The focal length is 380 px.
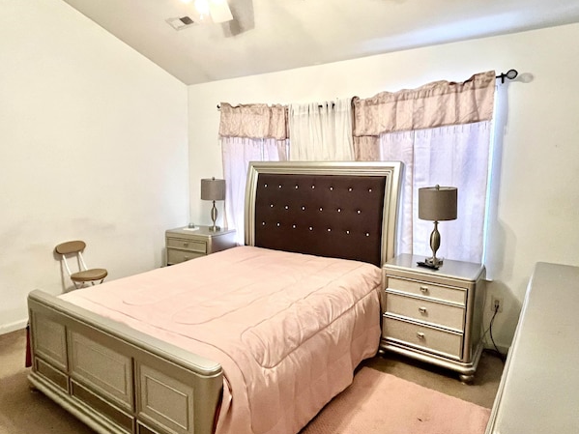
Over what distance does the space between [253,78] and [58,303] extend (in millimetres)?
2837

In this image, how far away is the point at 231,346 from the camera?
1633 mm

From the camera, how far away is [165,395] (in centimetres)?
159

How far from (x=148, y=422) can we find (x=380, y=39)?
9.70 feet

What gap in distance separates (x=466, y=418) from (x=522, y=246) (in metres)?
1.30

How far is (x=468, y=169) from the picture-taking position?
286 centimetres

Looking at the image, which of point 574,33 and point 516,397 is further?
point 574,33

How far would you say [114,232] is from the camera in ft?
12.7

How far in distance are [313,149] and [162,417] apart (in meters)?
2.59

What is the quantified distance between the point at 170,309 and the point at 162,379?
1.66 ft

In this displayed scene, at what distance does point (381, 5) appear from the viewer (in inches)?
102

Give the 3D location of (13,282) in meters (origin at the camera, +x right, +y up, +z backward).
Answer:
(-2.31, -0.55, -3.18)

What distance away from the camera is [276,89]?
3815 millimetres

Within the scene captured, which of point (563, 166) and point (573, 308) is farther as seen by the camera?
point (563, 166)

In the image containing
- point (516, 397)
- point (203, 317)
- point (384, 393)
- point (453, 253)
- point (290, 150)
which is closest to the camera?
point (516, 397)

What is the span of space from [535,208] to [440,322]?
42.0 inches

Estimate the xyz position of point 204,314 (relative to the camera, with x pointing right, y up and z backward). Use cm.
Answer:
(-44, -51, -198)

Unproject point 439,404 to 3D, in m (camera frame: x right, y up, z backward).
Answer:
(0.90, -1.13, -2.28)

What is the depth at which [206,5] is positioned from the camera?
2357 millimetres

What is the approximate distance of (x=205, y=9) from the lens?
8.39 ft

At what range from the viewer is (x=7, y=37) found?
9.84 feet

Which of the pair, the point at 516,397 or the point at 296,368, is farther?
the point at 296,368

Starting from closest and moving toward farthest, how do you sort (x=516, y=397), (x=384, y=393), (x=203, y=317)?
(x=516, y=397)
(x=203, y=317)
(x=384, y=393)
